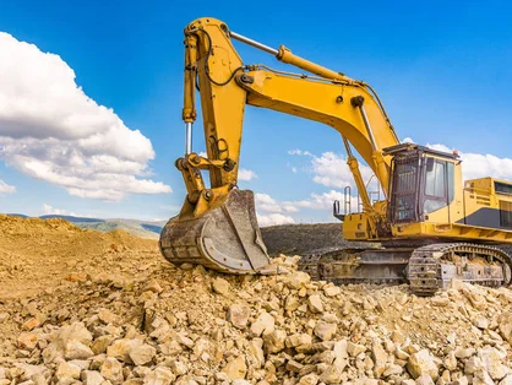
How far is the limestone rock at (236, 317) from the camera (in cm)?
558.4
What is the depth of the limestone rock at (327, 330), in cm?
544.9
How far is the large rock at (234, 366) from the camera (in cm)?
490.2
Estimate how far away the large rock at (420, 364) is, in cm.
494.1
